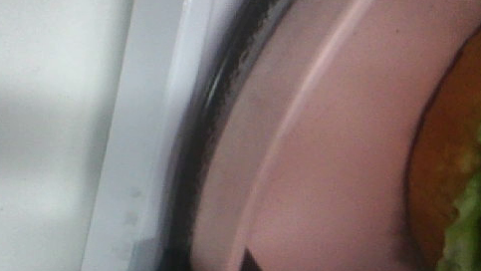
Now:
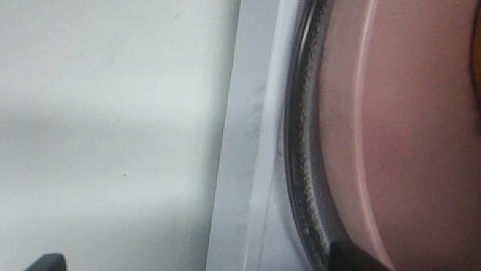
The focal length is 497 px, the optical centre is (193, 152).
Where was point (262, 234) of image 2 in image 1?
out of view
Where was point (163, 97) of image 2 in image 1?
[9, 178]
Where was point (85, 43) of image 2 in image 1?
out of view
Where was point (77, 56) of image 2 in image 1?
out of view
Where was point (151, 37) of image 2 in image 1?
out of view
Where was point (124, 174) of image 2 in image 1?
out of view
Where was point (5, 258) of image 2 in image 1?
out of view
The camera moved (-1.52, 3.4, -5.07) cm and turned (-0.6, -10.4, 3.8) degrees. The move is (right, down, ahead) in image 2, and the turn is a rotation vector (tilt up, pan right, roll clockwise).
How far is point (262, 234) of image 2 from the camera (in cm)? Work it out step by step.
Same point in image 1: out of view, so can't triangulate
Estimated depth ≈ 20.2 cm
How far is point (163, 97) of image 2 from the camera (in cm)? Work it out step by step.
Same point in image 1: (9, 178)
Lens distortion: small
With the camera's turn undone = (9, 178) rotated by (0.6, 10.4, -3.8) degrees = (108, 180)
Disparity in y = 180 − 97 = 83 px
Pixels from centre = 180 − 152 = 28 px
Depth = (focal length × move down − pixels from centre × move ahead) ÷ disparity = (497 × 3.4 − 28 × (-5.07)) ÷ 83 = (1689.8 − (-141.96)) ÷ 83 = 1831.76 ÷ 83 = 22.1 cm
